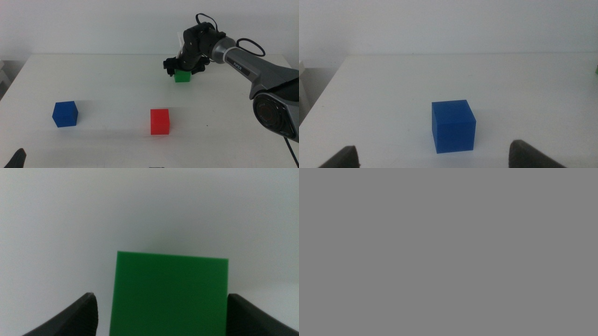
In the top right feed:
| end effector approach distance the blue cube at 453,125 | 18cm |
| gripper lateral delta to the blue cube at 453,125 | right: 3cm |
